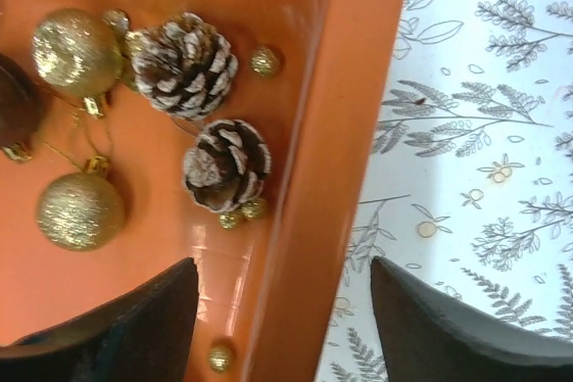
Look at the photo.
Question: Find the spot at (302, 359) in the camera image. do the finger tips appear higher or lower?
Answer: higher

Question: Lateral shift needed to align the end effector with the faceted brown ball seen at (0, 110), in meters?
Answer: 0.126 meters left

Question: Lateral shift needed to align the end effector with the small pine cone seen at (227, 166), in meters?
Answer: 0.023 meters left

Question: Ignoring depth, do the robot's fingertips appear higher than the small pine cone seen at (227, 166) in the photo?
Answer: no

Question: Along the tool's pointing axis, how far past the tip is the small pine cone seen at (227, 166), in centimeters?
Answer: 4.1 centimeters

